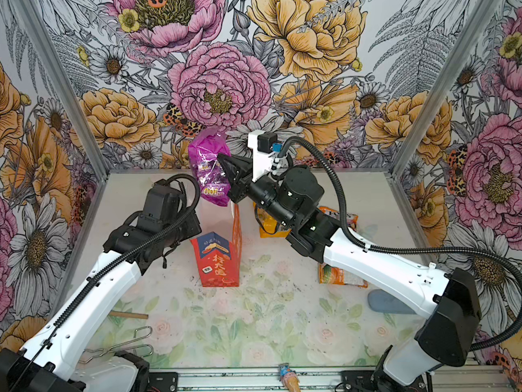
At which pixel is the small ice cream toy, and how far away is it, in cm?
(290, 379), 74.4 cm
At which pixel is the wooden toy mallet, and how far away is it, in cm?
(113, 313), 86.3 cm
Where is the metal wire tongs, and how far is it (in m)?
(112, 348), 0.814 m
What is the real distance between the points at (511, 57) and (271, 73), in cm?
60.9
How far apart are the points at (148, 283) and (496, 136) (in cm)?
104.2
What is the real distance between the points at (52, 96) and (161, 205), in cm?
66.1
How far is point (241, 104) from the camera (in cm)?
104.7
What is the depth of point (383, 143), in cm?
118.2
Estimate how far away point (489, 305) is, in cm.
82.7
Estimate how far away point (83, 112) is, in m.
1.06
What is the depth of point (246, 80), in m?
0.99
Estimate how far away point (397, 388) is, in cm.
65.0
